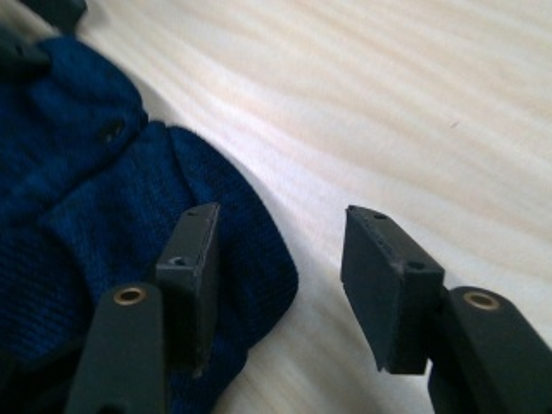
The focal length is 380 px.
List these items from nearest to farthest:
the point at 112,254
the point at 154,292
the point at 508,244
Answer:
the point at 154,292 < the point at 112,254 < the point at 508,244

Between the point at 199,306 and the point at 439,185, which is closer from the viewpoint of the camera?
the point at 199,306

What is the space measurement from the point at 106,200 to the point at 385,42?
0.441 ft

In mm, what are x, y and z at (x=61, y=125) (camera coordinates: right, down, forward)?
(-82, -31, 136)

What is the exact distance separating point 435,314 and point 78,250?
8.5cm

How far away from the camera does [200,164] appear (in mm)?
123

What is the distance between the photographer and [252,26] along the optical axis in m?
0.17

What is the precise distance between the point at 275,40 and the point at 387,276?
0.13 meters

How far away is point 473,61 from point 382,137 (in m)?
0.05

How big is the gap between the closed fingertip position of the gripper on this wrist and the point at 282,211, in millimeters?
24

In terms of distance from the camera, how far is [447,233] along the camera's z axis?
13.0cm

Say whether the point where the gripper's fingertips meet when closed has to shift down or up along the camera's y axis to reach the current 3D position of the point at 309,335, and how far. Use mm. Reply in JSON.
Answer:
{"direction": "down", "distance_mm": 34}

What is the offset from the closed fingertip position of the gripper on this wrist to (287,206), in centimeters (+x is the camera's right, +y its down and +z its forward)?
(0.5, -0.7, 2.4)

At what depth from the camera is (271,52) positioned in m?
0.17

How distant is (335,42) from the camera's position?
0.553 ft

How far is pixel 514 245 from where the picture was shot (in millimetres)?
128

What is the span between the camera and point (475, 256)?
127 mm

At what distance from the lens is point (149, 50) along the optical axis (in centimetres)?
17.2

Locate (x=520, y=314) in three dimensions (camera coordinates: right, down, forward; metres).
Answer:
(0.040, 0.018, 0.066)

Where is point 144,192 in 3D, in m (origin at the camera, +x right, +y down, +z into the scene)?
(-0.041, -0.005, 0.115)

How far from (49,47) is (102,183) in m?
0.09

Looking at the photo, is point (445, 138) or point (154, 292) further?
point (445, 138)

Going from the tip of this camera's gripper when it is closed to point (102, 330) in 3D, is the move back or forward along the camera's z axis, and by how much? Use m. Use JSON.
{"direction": "back", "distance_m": 0.057}

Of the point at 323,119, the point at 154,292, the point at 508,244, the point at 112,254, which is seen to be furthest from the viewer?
the point at 323,119

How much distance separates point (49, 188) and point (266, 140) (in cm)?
7.9

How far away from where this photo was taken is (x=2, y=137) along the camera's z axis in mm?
119

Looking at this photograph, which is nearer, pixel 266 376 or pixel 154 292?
pixel 154 292
